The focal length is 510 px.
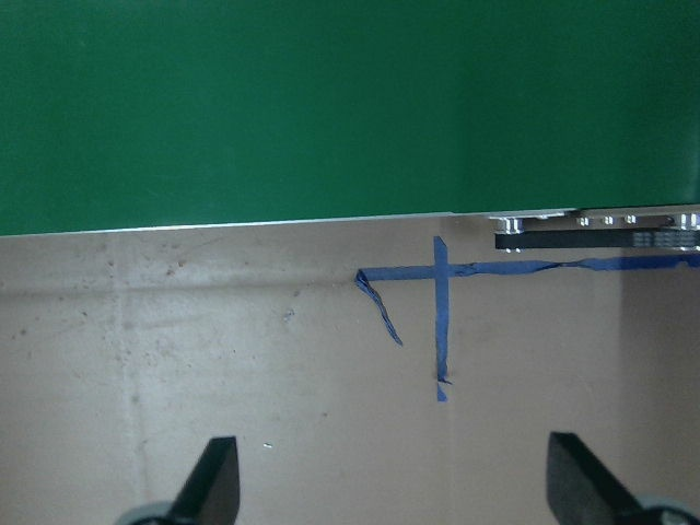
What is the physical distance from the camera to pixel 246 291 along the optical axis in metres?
0.394

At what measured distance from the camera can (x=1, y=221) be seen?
1.052ft

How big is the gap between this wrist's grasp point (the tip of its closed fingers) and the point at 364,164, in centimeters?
18.9

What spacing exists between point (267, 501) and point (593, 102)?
379mm

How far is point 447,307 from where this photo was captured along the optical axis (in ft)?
1.282

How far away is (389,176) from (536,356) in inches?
7.57

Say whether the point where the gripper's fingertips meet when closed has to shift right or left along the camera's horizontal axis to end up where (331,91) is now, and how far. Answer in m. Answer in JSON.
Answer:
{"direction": "left", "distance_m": 0.024}

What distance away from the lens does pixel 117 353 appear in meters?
0.405

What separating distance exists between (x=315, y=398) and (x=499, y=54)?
0.914 feet

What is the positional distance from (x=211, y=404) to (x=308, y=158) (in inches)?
8.66

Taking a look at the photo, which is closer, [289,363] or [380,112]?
[380,112]

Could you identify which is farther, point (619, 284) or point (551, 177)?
point (619, 284)

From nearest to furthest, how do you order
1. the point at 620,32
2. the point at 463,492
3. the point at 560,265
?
the point at 620,32 → the point at 560,265 → the point at 463,492

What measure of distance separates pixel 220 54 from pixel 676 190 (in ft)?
0.936

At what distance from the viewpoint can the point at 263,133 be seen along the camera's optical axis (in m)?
0.309

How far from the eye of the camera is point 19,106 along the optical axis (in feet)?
1.027

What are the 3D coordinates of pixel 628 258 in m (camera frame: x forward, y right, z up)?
(0.381, 0.207, 0.003)

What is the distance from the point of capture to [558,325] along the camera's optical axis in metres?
0.389

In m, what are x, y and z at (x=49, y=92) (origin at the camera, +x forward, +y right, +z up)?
(0.311, -0.186, 0.105)

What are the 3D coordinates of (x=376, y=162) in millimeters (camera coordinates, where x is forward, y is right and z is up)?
(308, 15, 61)

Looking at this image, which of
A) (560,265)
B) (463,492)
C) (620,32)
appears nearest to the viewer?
(620,32)

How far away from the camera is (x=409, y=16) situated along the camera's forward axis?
29.8 centimetres

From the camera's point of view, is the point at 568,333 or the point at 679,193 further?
the point at 568,333

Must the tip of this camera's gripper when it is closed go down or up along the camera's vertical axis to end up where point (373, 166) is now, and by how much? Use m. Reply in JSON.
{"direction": "up", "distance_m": 0.116}

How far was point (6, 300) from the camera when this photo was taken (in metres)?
0.402

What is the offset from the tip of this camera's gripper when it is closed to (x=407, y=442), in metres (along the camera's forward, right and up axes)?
(0.246, 0.032, -0.086)

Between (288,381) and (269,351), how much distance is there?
2.8cm
